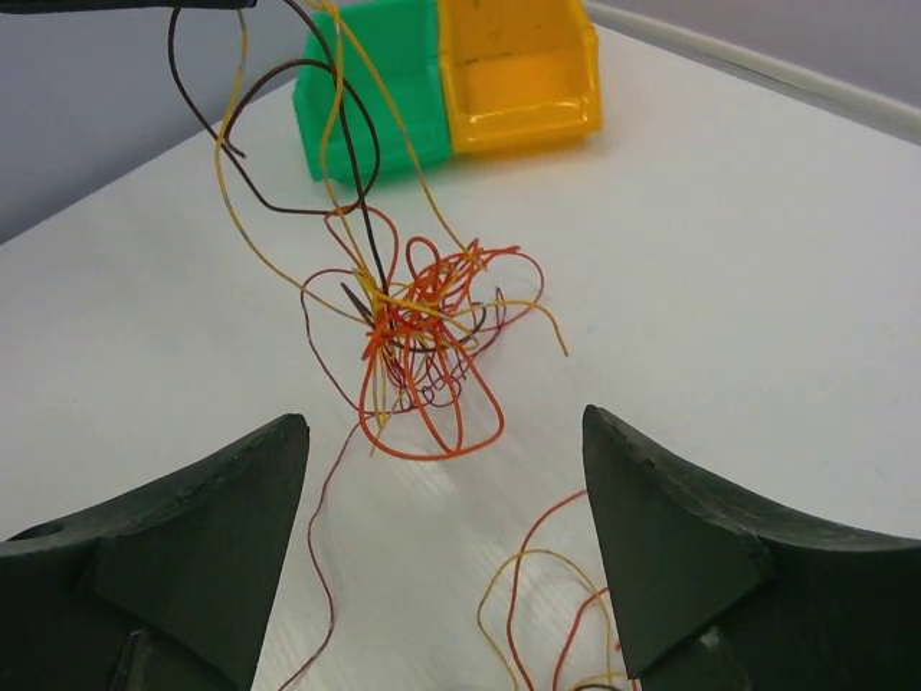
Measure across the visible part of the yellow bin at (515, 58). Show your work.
Actual span ≈ 12.2 cm
Edges: (441, 77), (598, 66)
Span in pixels = √((598 − 441)² + (77 − 66)²) = 157 px
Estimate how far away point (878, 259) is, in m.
0.36
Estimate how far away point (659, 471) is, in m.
0.10
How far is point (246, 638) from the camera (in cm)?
10.8
